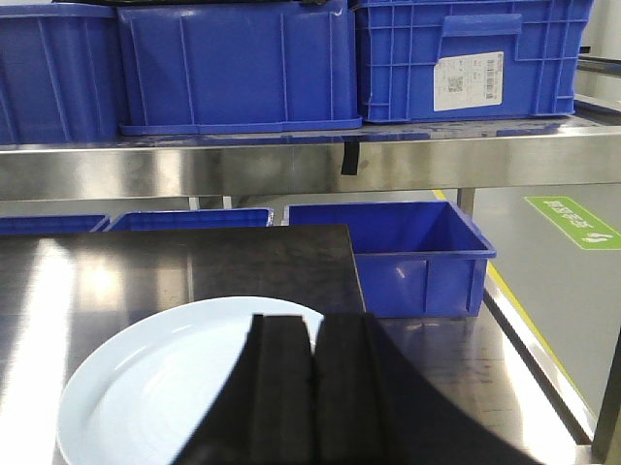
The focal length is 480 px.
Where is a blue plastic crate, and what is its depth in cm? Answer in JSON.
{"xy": [516, 47], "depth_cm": 70.6}
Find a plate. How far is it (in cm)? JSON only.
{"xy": [139, 396], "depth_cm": 30.7}
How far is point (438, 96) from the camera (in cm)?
74.3
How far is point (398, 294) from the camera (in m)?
1.165
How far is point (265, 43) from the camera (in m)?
0.690
